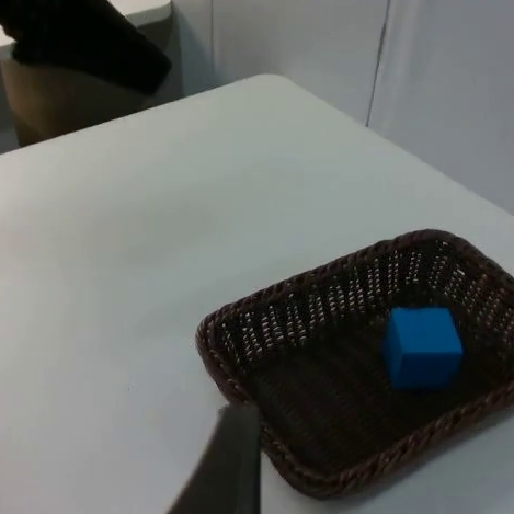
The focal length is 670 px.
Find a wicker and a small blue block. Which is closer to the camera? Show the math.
Wicker: at (293, 350), depth: about 61.8 cm
Small blue block: at (422, 341), depth: about 55.7 cm
Comparison: 55.7 < 61.8
Closer: small blue block
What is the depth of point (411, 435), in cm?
49.1
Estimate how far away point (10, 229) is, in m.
0.76
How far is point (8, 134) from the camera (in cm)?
128.0
